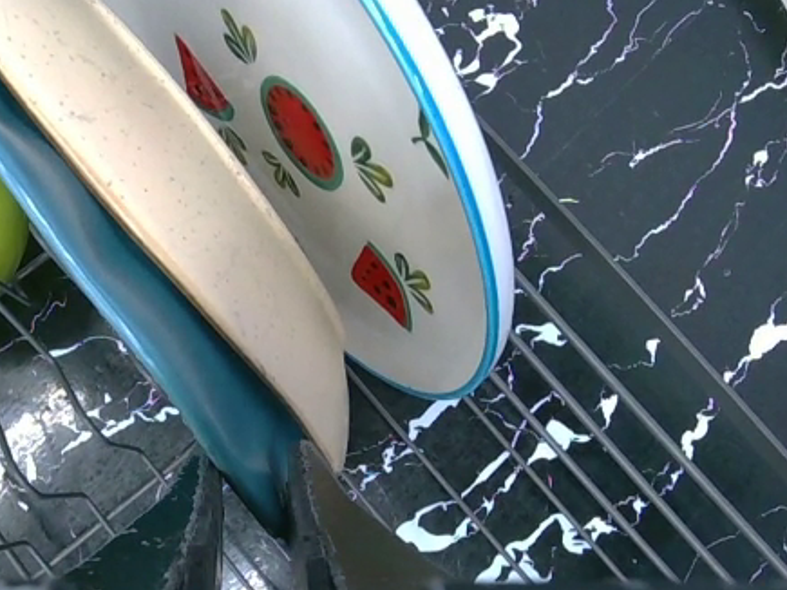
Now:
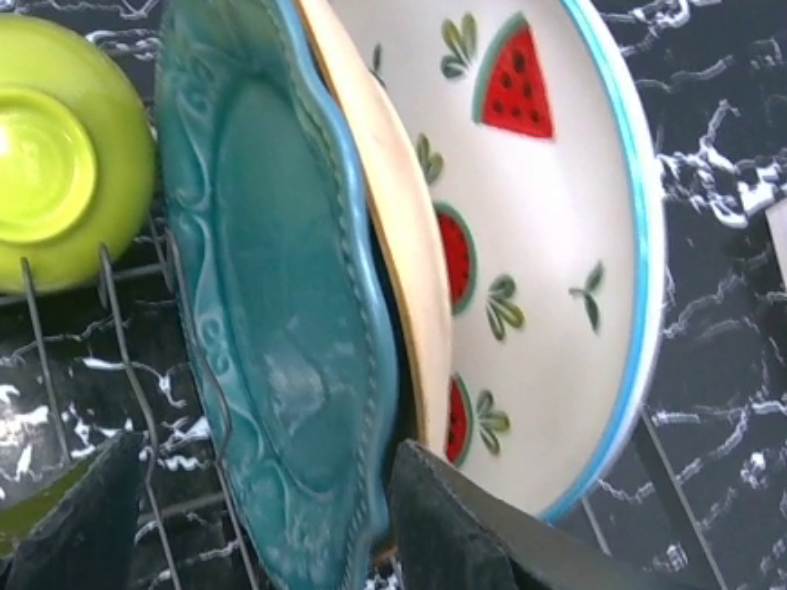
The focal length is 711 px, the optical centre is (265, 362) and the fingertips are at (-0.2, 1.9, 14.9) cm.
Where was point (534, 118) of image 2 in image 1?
out of view
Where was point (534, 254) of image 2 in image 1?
[367, 108]
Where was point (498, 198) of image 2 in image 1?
[311, 56]
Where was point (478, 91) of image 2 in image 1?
out of view
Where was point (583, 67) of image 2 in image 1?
out of view
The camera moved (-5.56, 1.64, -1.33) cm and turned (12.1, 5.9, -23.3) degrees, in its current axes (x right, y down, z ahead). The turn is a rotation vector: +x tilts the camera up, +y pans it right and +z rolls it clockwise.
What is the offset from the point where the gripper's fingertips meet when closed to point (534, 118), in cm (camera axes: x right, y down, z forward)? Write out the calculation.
Match in image 1: out of view, so can't triangulate
Depth by eye ≈ 19.6 cm
Right of the camera = (x - centre x) * depth / focal length = (534 - 265) * 19.6 / 711 = 7.4 cm
Down from the camera = (y - centre y) * depth / focal length = (118 - 362) * 19.6 / 711 = -6.7 cm
Offset = (right, down, depth) - fingertips = (7.4, -6.7, 19.6) - (-0.2, 1.9, 14.9) = (7.6, -8.6, 4.7) cm
Between the fingers? no
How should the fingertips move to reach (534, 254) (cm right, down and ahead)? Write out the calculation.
Match in image 1: (367, 108)
Lens distortion: small
With the camera's turn undone = (367, 108) rotated by (-12.1, -5.9, 23.3) degrees = (349, 309)
Shift in x = 349 - 534 = -185 px
Pixels from centre = 349 - 265 = 84 px
Depth = (focal length * move right - pixels from centre * move ahead) / shift = (711 * (-5.56) - 84 * (-1.33)) / (-185) = (-3953.16 - (-111.72)) / (-185) = -3841.44 / (-185) = 20.8 cm
Right of the camera = (x - centre x) * depth / focal length = (534 - 265) * 20.8 / 711 = 7.9 cm
Down from the camera = (y - centre y) * depth / focal length = (254 - 362) * 20.8 / 711 = -3.2 cm
Offset = (right, down, depth) - fingertips = (7.9, -3.2, 20.8) - (-0.2, 1.9, 14.9) = (8.1, -5.1, 5.9) cm
Between the fingers? no
